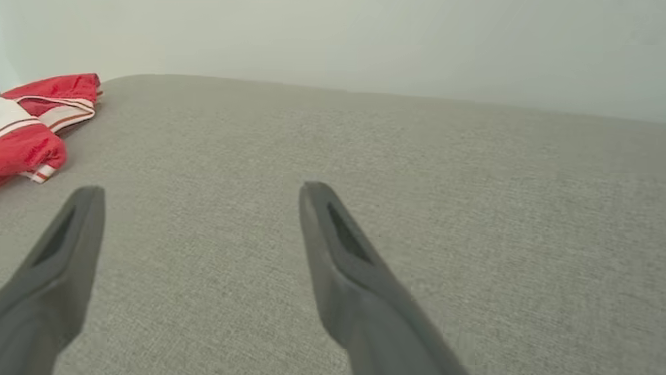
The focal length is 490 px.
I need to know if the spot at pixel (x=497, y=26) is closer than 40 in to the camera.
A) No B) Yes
B
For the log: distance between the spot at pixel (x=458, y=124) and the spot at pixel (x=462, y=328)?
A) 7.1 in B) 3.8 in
A
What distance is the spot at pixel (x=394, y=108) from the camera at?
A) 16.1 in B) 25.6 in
A
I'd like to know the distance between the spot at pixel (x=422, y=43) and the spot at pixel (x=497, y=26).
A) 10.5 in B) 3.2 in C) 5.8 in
B
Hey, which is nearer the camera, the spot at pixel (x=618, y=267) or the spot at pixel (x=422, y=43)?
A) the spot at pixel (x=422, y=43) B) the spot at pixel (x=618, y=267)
B
